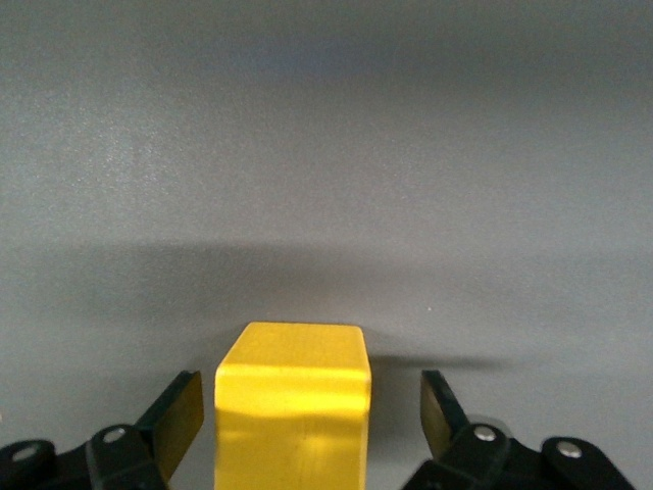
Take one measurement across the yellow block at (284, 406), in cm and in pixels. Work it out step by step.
Real size ≈ 4.7 cm
Endpoints: (215, 406), (368, 406)
Size in the image = 368 - 215 = 153 px
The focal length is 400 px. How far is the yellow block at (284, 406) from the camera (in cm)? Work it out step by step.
Depth = focal length · real size / size in the image = 400 · 4.7 / 153 = 12.3 cm
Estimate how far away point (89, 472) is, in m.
0.099
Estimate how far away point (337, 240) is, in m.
0.169
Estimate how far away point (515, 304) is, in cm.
17.1
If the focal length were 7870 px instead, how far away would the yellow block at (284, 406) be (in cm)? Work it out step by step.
Depth = focal length · real size / size in the image = 7870 · 4.7 / 153 = 241.8 cm
